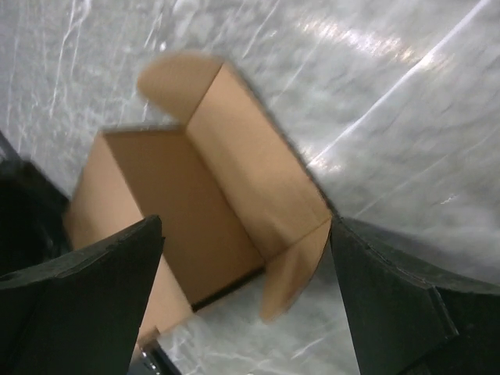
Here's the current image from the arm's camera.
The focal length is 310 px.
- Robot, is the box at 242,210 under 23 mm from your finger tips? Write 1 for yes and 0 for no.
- 0
